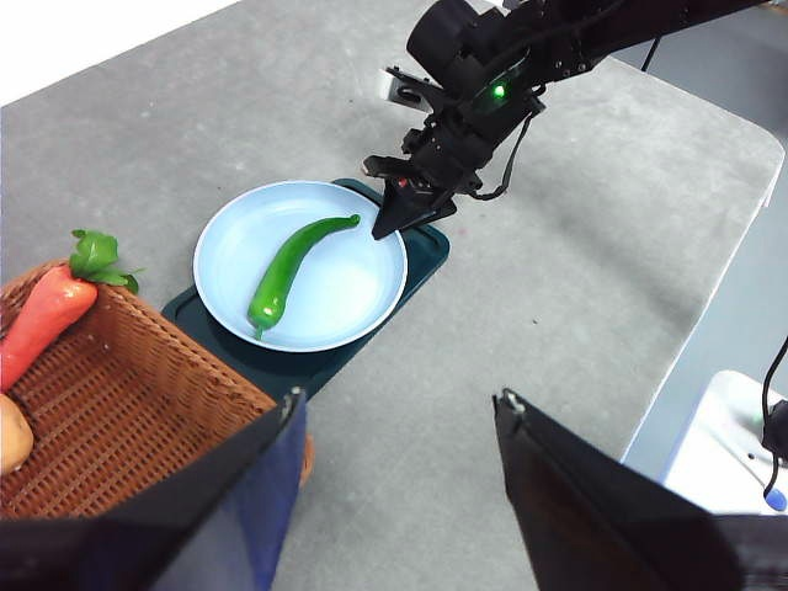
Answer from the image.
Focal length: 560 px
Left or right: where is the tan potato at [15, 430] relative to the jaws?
left
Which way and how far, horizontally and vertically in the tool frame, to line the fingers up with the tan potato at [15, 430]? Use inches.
left 10.7 inches, down 6.1 inches
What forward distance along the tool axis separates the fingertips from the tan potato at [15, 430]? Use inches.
8.7 inches
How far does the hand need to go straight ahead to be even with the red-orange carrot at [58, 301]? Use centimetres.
28.9 centimetres
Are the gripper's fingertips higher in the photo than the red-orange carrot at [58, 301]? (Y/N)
N
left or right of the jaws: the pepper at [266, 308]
left
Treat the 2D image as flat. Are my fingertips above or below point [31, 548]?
above
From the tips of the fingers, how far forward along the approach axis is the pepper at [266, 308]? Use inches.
13.7 inches
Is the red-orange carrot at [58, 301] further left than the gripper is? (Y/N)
Y
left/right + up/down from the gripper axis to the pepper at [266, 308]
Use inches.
left 4.8 inches, down 4.4 inches
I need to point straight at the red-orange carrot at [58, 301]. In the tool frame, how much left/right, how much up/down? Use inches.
left 10.4 inches, down 3.3 inches
